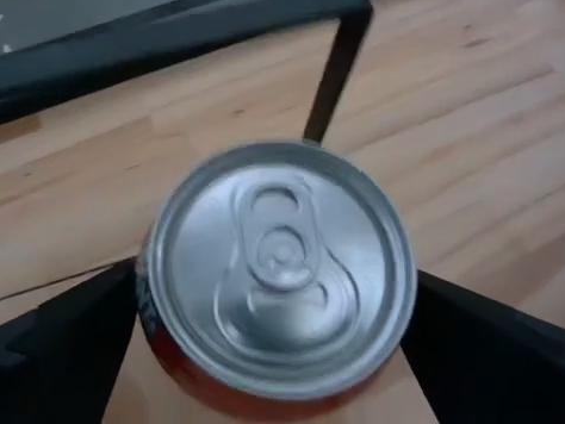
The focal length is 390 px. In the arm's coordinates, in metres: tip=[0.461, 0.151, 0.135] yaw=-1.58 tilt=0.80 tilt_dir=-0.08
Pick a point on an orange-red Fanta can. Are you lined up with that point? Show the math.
Orange-red Fanta can: at (281, 263)
Where the gripper would land if it went straight down: (266, 280)
Error right in the picture ≈ -0.001 m
Error up in the picture ≈ -0.005 m (measured in the arm's xy plane; from this camera angle, the point appears above the landing spot)
Picture right, in the arm's axes = (cos(yaw), sin(yaw)) = (cos(-1.58), sin(-1.58)) = (-0.009, -1.000)
Picture up, in the arm's axes = (-sin(yaw), cos(yaw)) = (1.000, -0.009)
Move = error right × picture right + error up × picture up = -0.001 × (-0.009, -1.000) + (-0.005) × (1.000, -0.009) = (-0.005, 0.001) m
Goal = tip + move = (0.461, 0.151) + (-0.005, 0.001) = (0.456, 0.152) m
Length of the move = √((-0.005)² + 0.001²) = 0.005 m
Lined up (within 0.02 m)? 0.005 < 0.02, so yes
